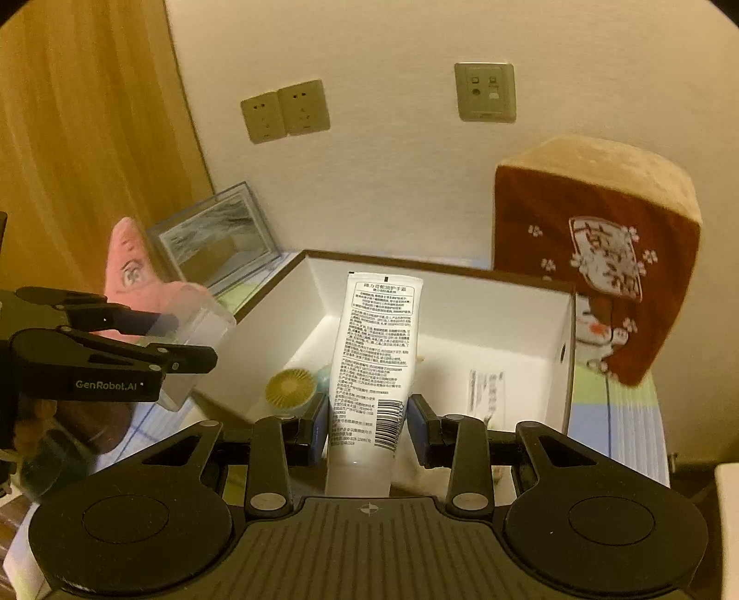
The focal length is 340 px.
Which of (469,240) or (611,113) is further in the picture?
(469,240)

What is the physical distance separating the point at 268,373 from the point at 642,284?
0.446 m

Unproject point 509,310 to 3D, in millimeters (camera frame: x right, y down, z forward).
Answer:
(158, -10, 366)

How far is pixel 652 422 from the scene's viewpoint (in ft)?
0.924

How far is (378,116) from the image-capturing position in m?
0.474

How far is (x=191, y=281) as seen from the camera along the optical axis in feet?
1.916

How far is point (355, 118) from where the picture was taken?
0.487 metres

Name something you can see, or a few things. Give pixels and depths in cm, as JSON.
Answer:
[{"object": "barcode", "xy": [389, 424], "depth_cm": 13.8}]

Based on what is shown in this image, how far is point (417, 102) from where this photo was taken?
0.440 m

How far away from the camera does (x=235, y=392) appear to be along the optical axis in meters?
0.385

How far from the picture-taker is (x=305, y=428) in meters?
0.102

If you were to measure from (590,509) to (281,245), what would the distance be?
72.6 centimetres

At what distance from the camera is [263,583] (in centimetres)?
3.7

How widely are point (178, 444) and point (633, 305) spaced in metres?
0.381

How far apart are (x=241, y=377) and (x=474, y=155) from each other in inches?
17.87

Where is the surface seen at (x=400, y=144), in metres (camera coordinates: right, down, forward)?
(0.050, -0.276, 0.496)

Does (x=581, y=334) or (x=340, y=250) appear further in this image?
(x=340, y=250)
